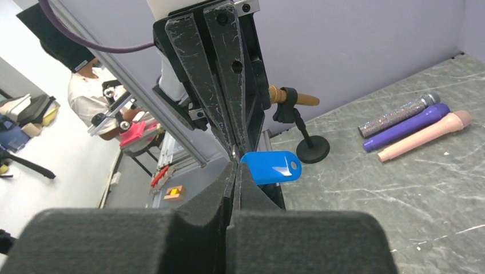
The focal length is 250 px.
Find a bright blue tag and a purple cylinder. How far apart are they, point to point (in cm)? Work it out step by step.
Bright blue tag: at (275, 165), depth ≈ 16.2 cm
Purple cylinder: at (437, 111), depth ≈ 65.6 cm
Difference across the image ≈ 49.7 cm
Depth difference = 65.6 − 16.2 = 49.4 cm
Distance = √(difference across the image² + depth difference²) = √(49.7² + 49.4²) = 70.1 cm
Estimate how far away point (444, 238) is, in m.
0.502
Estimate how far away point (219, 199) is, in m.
0.088
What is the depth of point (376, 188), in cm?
63.8
